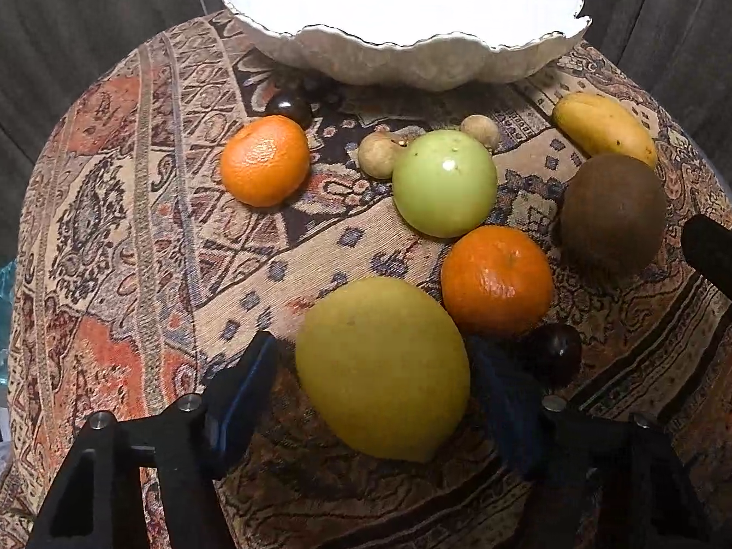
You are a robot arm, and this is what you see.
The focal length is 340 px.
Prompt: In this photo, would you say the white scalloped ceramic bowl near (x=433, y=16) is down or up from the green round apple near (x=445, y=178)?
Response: up

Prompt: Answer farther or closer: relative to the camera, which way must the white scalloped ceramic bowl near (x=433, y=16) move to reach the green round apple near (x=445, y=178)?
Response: closer

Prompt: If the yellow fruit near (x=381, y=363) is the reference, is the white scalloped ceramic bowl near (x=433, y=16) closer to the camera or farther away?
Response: farther

